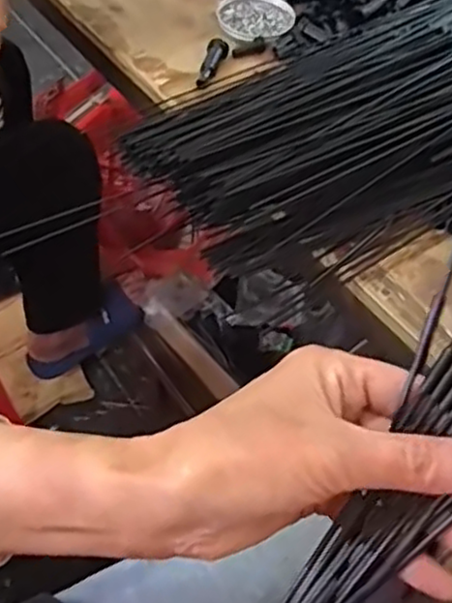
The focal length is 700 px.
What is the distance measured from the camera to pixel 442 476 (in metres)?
0.260

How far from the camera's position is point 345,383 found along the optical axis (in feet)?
0.938

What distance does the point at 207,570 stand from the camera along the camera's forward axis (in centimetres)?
51.0

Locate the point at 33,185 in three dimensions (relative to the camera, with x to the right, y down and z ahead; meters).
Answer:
(-0.241, -0.147, 0.848)

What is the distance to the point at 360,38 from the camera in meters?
0.721

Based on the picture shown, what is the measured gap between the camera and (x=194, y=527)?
263mm

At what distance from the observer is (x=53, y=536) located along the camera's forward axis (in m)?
0.292

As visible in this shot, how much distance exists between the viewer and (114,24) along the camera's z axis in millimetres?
792

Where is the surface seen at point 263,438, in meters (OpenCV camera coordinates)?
(0.013, 0.049, 0.258)

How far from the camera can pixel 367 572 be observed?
0.944 feet

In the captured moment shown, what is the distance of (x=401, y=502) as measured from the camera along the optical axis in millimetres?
283

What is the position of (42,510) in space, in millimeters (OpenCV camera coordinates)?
(-75, 84, 288)
